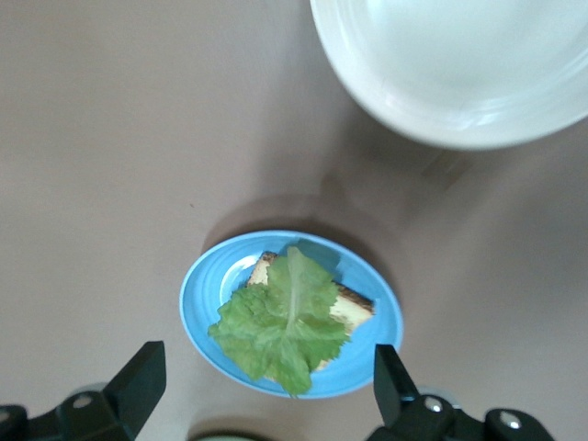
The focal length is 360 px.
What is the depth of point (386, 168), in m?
0.258
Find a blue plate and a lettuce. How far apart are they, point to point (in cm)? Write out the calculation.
Blue plate: at (223, 268), depth ≈ 30.9 cm
Lettuce: at (277, 330), depth ≈ 30.5 cm
Gap in the image plane ≈ 7.0 cm
Depth gap = 30.9 - 30.5 = 0.4 cm
Distance = √(gap in the image plane² + depth gap²) = √(7.0² + 0.4²) = 7.0 cm
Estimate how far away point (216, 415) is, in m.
0.449
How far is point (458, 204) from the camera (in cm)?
26.4
